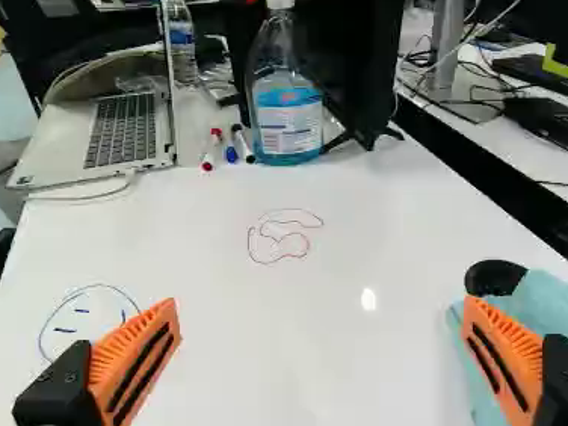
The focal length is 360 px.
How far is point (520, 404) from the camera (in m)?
0.129
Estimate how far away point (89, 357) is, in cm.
12.6
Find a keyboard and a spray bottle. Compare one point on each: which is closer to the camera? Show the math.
Keyboard: pixel (123, 129), depth ≈ 63.2 cm
Spray bottle: pixel (284, 98), depth ≈ 49.9 cm
Depths: 49.9 < 63.2
Answer: spray bottle
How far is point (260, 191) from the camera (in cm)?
51.6
